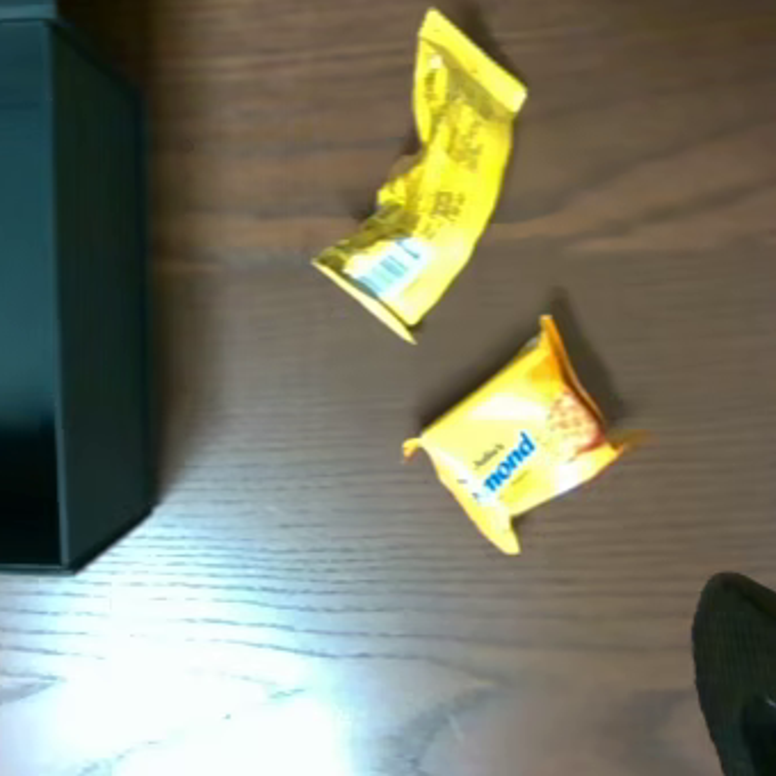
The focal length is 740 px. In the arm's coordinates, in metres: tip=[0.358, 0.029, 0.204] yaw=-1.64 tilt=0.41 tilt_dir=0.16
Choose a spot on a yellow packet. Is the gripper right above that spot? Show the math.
Yellow packet: pixel (393, 263)
Going straight down, the gripper lands at: (377, 433)
Gap right in the image ≈ 0.006 m
Gap up in the image ≈ 0.067 m
Image right, in the arm's axes = (cos(yaw), sin(yaw)) = (cos(-1.64), sin(-1.64)) = (-0.069, -0.998)
Image up, in the arm's axes = (-sin(yaw), cos(yaw)) = (0.998, -0.069)
Move = gap right × image right + gap up × image up = 0.006 × (-0.069, -0.998) + 0.067 × (0.998, -0.069) = (0.066, -0.011) m
Target = tip + move = (0.358, 0.029) + (0.066, -0.011) = (0.424, 0.018) m
Length of the move = √(0.066² + (-0.011)²) = 0.067 m
Lined up (within 0.02 m)? 0.067 ≥ 0.02, so no
